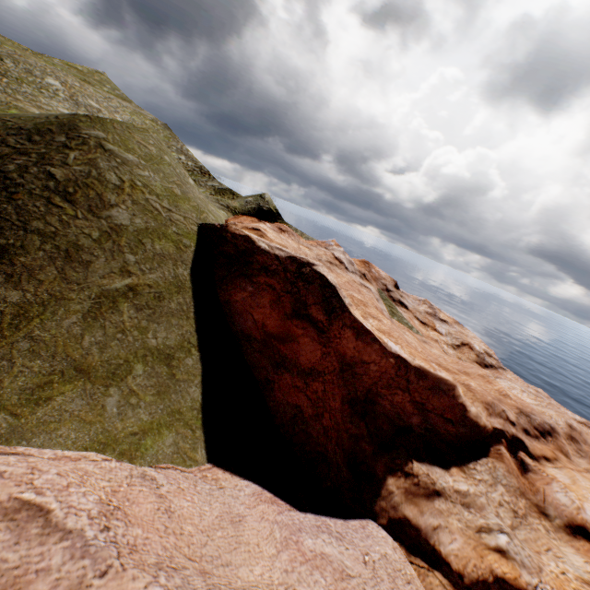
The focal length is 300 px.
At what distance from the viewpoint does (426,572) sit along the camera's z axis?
46.3 feet

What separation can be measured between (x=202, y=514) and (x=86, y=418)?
6.09m

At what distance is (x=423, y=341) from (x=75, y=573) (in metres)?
29.8

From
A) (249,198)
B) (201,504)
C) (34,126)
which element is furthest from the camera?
(249,198)

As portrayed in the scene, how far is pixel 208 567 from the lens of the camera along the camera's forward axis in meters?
9.80

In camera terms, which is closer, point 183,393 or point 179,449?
point 179,449

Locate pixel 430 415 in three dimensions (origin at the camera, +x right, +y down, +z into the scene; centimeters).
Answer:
(895, 792, 1942)

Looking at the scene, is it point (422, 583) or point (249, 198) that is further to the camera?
point (249, 198)

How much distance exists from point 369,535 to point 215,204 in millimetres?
34903

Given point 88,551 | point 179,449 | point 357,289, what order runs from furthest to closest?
point 357,289
point 179,449
point 88,551

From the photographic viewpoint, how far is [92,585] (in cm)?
748

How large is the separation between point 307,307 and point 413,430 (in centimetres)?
1039

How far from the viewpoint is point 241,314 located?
19.6 meters

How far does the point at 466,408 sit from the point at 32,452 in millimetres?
23053

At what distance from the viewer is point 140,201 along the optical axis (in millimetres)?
18922

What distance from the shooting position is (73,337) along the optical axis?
43.8 ft

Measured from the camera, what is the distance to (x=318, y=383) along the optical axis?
1778cm

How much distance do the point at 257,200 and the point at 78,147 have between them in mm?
25286

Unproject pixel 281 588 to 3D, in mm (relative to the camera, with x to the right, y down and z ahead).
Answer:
(-460, 10101, 10148)

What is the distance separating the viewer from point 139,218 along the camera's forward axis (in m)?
18.3

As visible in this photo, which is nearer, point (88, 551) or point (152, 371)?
point (88, 551)

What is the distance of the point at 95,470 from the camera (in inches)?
426

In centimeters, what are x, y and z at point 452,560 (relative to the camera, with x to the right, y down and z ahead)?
(760, 1285, 1426)
